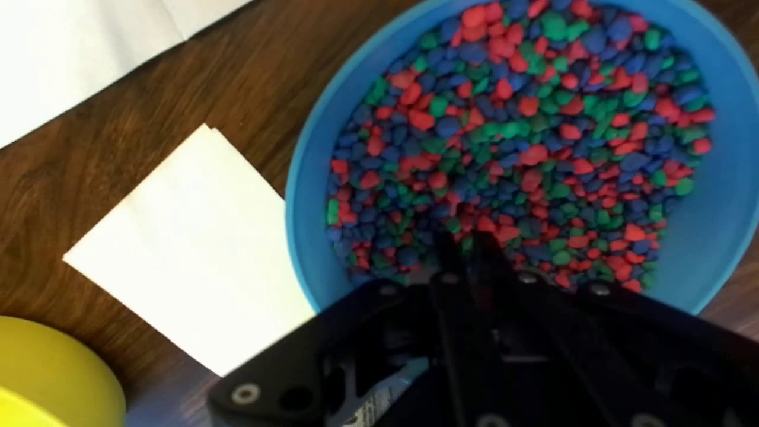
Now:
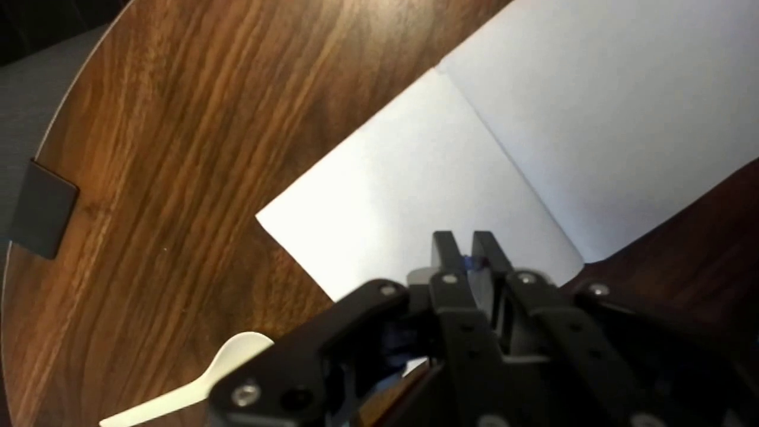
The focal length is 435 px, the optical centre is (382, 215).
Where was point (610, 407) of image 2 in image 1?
on the gripper
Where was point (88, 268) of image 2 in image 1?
out of view
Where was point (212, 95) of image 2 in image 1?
out of view
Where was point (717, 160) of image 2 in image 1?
out of view
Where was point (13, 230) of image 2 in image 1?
out of view
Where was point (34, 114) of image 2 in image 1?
out of view
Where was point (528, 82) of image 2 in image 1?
out of view
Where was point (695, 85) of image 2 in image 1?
out of view
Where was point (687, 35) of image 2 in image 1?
out of view
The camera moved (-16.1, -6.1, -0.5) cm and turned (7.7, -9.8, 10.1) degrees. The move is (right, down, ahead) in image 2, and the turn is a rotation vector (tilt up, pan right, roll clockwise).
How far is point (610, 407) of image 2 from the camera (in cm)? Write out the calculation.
Same point in image 1: it moves with the camera, so can't triangulate
Depth by eye ≈ 7.2 cm
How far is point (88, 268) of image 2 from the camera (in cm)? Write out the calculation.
Same point in image 1: out of view, so can't triangulate
Depth by eye ≈ 24.0 cm
